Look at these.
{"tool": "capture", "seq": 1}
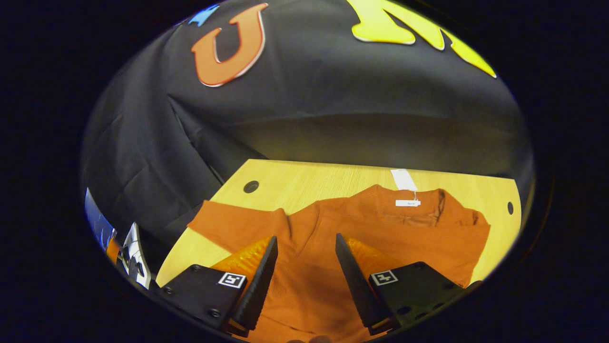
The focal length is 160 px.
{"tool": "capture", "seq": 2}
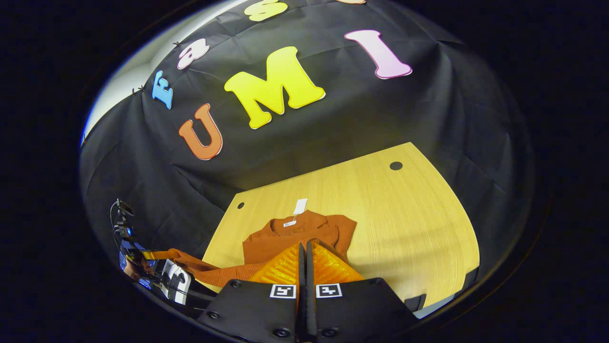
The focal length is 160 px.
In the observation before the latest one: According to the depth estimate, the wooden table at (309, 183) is 0.401 meters from the camera.
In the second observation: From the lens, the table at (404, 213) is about 0.379 meters away.
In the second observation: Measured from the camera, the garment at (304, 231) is 0.481 meters away.
